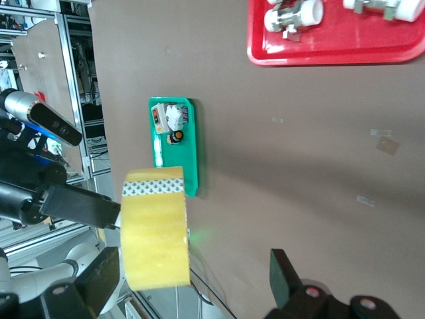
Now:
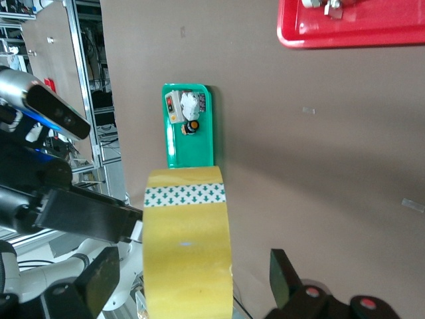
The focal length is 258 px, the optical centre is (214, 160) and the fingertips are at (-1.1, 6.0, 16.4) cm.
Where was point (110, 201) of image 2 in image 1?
[98, 195]
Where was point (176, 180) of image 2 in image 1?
[147, 176]
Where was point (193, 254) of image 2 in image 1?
[158, 230]
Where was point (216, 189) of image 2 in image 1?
[177, 182]
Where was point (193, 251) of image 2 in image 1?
[158, 227]
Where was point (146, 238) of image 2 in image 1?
[123, 218]
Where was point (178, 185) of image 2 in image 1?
[148, 179]
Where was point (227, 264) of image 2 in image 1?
[182, 237]
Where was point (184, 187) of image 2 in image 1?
[153, 181]
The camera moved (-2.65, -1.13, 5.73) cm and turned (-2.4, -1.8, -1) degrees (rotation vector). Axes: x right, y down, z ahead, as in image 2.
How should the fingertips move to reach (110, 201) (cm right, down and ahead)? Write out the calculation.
Same point in image 1: (98, 195)
Lens distortion: small
Without the rotation = (98, 195) rotated by (2.4, 1.8, 1) degrees = (108, 182)
Disparity in y = 182 − 201 = -19 px
Pixels from centre = 182 − 160 = 22 px
Depth = (focal length × move down − pixels from centre × move ahead) / disparity = (258 × (-1.13) − 22 × 5.73) / (-19) = (-291.54 − 126.06) / (-19) = -417.6 / (-19) = 22.0 cm
Right of the camera = (x − centre x) × depth / focal length = (110 − 214) × 22.0 / 258 = -8.9 cm
Down from the camera = (y − centre y) × depth / focal length = (201 − 160) × 22.0 / 258 = 3.5 cm
From the fingertips = (right, down, depth) − fingertips = (-8.9, 3.5, 22.0) − (-1.1, 6.0, 16.4) = (-7.8, -2.5, 5.6) cm
Between the fingers? no
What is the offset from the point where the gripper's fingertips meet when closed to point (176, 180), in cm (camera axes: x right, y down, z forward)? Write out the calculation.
Same point in image 1: (147, 176)
Lens distortion: small
Without the rotation = (147, 176) rotated by (2.4, 1.8, 1) degrees = (156, 164)
Disparity in x = 156 − 176 = -20 px
Pixels from centre = 156 − 214 = -58 px
Depth = (focal length × move right − pixels from centre × move ahead) / disparity = (258 × (-2.65) − (-58) × 5.73) / (-20) = (-683.7 − (-332.34)) / (-20) = -351.36 / (-20) = 17.6 cm
Right of the camera = (x − centre x) × depth / focal length = (176 − 214) × 17.6 / 258 = -2.6 cm
Down from the camera = (y − centre y) × depth / focal length = (180 − 160) × 17.6 / 258 = 1.4 cm
From the fingertips = (right, down, depth) − fingertips = (-2.6, 1.4, 17.6) − (-1.1, 6.0, 16.4) = (-1.5, -4.6, 1.2) cm
Between the fingers? no
